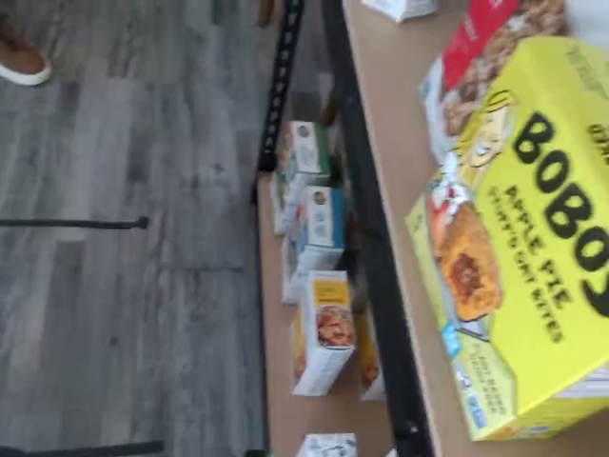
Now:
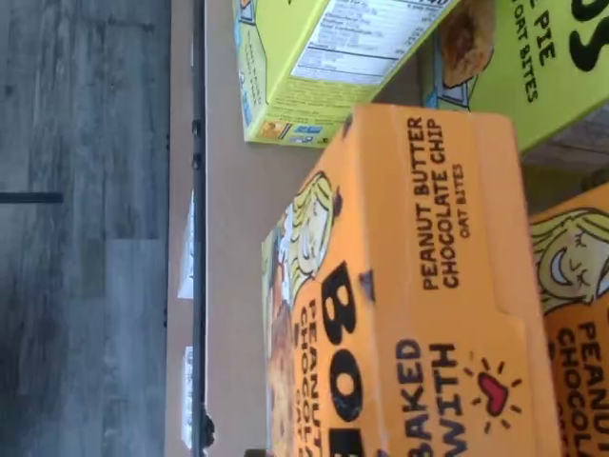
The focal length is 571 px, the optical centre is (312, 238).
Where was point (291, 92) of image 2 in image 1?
[543, 407]
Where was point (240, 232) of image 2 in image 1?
out of view
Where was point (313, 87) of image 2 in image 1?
[567, 402]
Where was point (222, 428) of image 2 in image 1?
out of view
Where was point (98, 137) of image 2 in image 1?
[196, 378]
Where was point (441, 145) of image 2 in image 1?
out of view
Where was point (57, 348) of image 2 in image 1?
out of view
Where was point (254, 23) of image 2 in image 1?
[488, 340]
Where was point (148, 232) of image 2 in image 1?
out of view
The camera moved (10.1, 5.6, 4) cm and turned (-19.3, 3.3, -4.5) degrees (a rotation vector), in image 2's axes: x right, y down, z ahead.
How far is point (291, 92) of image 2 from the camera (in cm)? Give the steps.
Same point in image 1: (543, 407)
Lens distortion: small
Corrected for the turn = (543, 407) rotated by (19.3, -3.3, 4.5) degrees = (491, 224)
Disparity in x = 491 - 291 = 200 px
Pixels from centre = 491 - 312 = 179 px
Depth = (focal length · move right - pixels from centre · move ahead) / disparity = (571 · 10.1 - 179 · 4) / 200 = (5767.1 - 716) / 200 = 5051.1 / 200 = 25.3 cm
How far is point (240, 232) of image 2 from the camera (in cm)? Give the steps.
Same point in image 1: out of view, so can't triangulate
Depth by eye ≈ 29.1 cm
